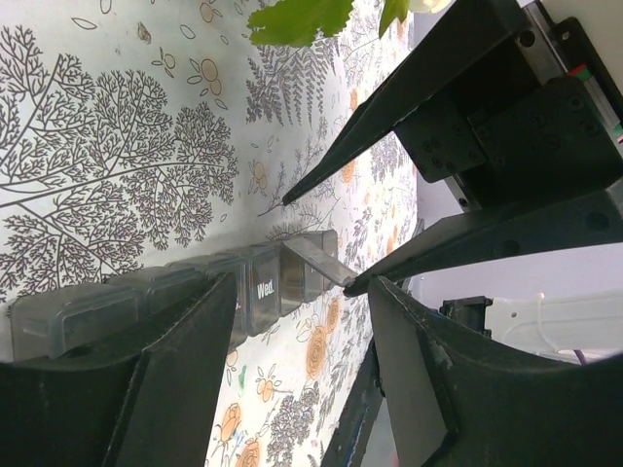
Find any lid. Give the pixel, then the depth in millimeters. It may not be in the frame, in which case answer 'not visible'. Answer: column 316, row 261, 208 mm
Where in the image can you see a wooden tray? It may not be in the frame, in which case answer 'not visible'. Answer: not visible
